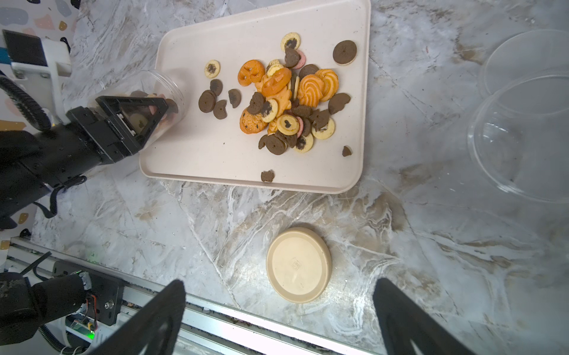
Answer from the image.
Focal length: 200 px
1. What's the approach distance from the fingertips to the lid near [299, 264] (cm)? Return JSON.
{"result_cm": 11.3}
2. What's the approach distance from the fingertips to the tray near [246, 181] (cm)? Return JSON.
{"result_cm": 20.3}
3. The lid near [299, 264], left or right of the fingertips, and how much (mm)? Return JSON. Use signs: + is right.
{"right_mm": 22}
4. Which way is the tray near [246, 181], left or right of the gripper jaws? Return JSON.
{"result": "left"}
